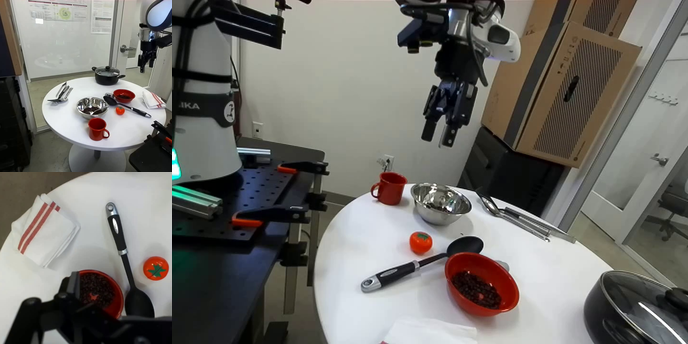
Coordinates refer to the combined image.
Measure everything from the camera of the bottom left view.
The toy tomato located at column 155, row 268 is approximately 6 cm in width.
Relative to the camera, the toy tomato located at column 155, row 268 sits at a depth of 41 cm.
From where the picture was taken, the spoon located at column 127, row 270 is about 44 cm away.
